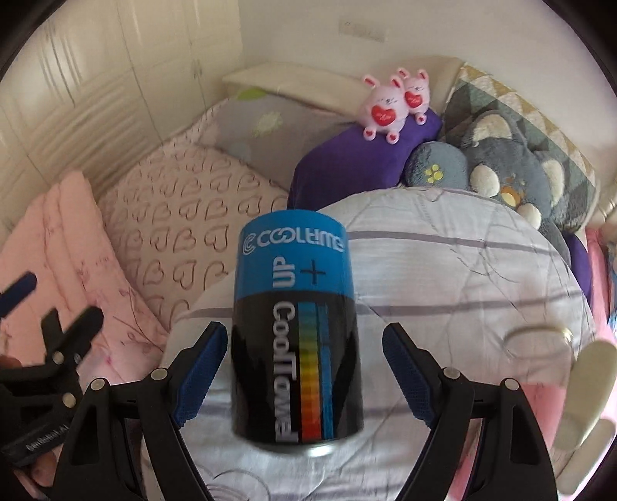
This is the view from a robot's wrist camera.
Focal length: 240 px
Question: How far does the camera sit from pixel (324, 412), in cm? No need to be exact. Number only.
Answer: 8

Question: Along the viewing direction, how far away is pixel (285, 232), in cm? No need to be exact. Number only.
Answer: 11

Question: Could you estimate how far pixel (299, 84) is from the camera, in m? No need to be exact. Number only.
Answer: 0.88

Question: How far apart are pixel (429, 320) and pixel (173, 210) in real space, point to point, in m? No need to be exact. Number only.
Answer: 0.86

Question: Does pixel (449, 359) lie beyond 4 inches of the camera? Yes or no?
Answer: yes

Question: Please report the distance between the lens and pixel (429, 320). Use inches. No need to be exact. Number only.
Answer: 6

